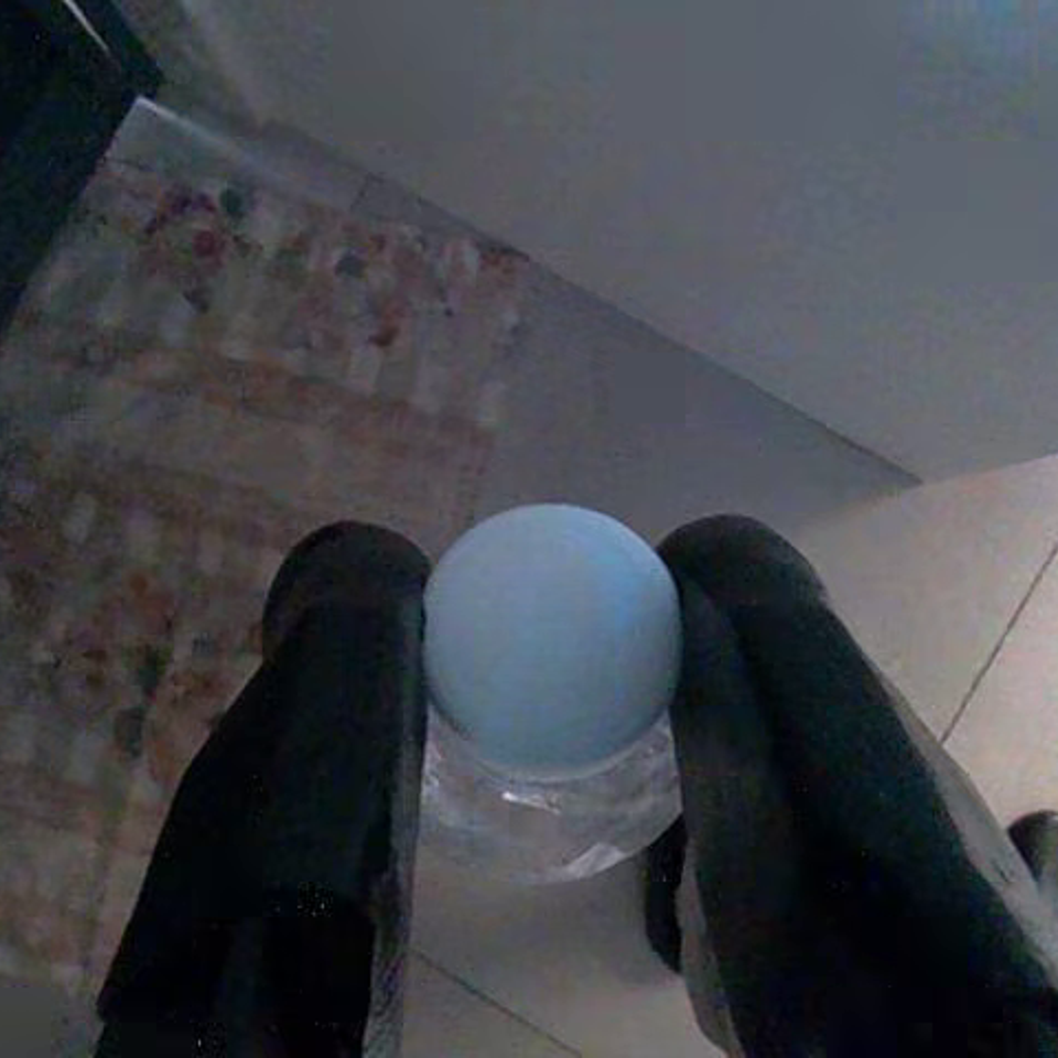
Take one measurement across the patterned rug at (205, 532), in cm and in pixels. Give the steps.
True size ≈ 62.0 cm
Endpoints: (76, 990), (299, 203)
Apparent size = √((299 - 76)² + (990 - 203)²) = 818 px
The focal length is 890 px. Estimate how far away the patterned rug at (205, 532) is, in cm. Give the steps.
Distance from the camera = focal length × true size / apparent size = 890 × 62.0 / 818 = 67.5 cm
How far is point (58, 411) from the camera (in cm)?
69.1
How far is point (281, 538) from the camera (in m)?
0.675
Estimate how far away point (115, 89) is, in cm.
67.2
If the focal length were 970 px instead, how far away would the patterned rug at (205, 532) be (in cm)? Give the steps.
Distance from the camera = focal length × true size / apparent size = 970 × 62.0 / 818 = 73.5 cm
